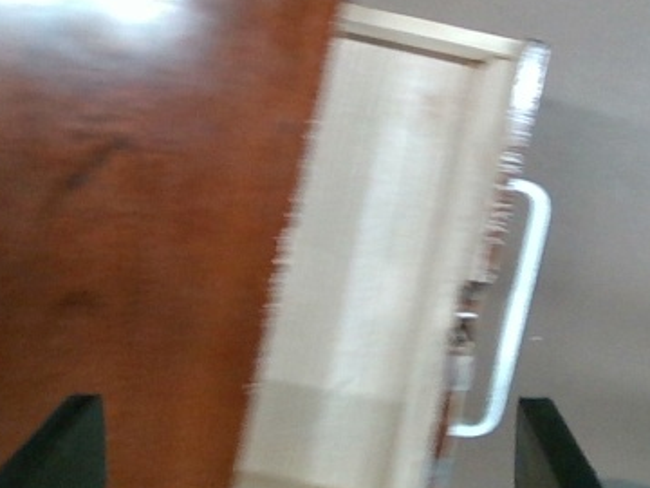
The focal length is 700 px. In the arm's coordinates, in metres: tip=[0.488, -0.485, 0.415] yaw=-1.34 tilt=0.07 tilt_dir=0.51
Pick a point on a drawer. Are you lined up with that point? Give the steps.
Drawer: pixel (385, 268)
Where the gripper would land: (348, 251)
Offset right in the picture ≈ 0.024 m
Offset up in the picture ≈ -0.012 m
Picture right, in the arm's axes = (cos(yaw), sin(yaw)) = (cos(-1.34), sin(-1.34)) = (0.229, -0.973)
Picture up, in the arm's axes = (-sin(yaw), cos(yaw)) = (0.973, 0.229)
Move = offset right * picture right + offset up * picture up = 0.024 * (0.229, -0.973) + (-0.012) * (0.973, 0.229) = (-0.006, -0.026) m
Goal = tip + move = (0.488, -0.485) + (-0.006, -0.026) = (0.482, -0.511) m
Length of the move = sqrt((-0.006)^2 + (-0.026)^2) = 0.027 m
Lined up (within 0.02 m)? 0.027 >= 0.02, so no
